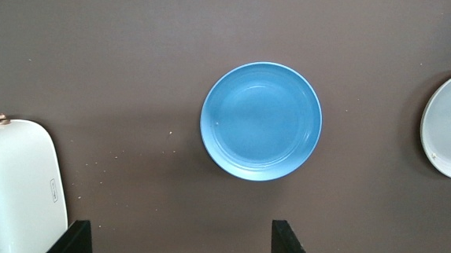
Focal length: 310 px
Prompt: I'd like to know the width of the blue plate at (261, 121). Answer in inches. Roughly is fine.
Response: around 8 inches

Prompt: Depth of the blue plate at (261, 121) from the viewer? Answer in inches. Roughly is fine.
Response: around 20 inches

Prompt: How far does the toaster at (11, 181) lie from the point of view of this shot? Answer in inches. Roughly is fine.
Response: around 15 inches

